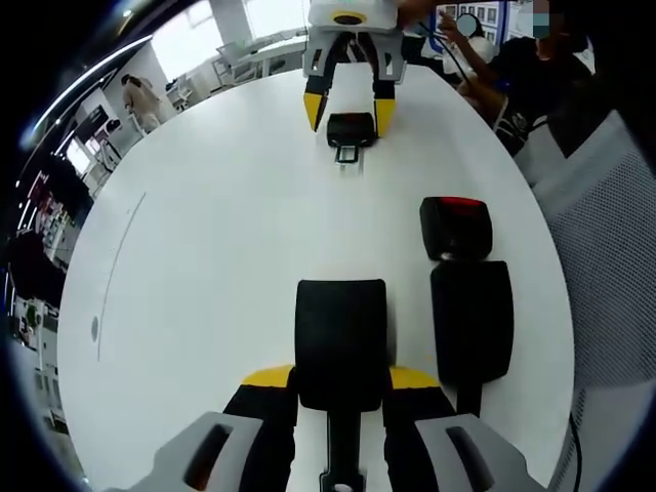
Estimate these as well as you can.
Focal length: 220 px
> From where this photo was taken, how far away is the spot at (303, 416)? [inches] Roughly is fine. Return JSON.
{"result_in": 5}
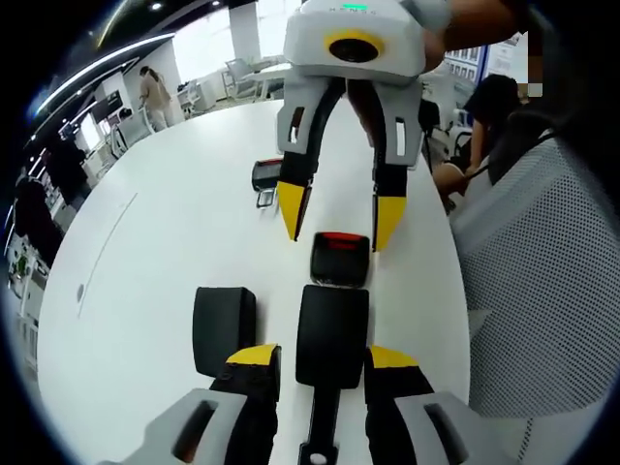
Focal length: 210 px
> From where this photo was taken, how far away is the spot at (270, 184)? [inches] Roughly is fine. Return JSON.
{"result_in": 10}
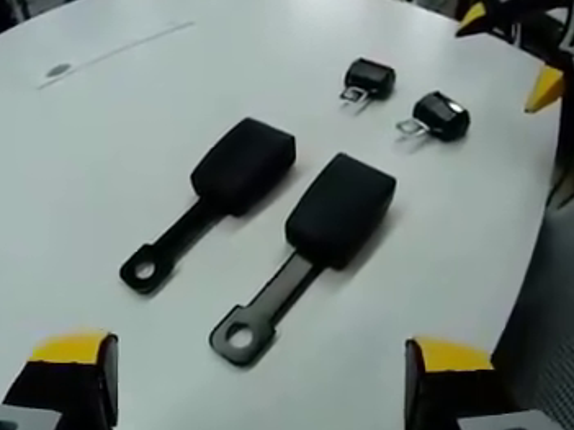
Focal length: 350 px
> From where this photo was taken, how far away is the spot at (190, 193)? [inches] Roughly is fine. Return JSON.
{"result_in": 10}
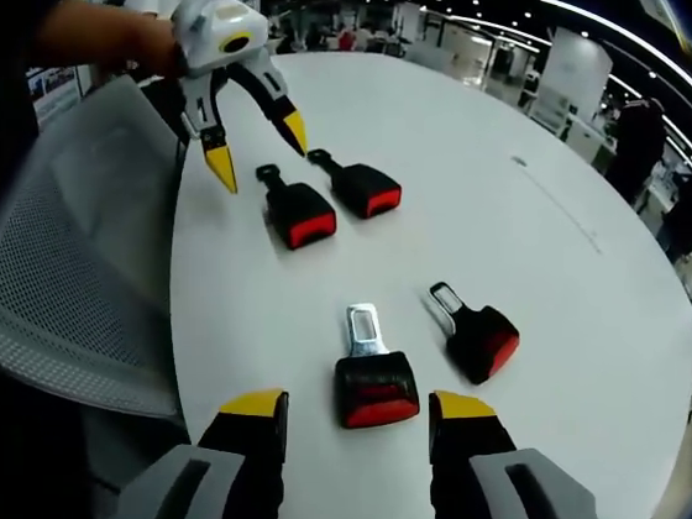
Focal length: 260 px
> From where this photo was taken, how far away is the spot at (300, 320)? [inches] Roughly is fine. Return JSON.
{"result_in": 8}
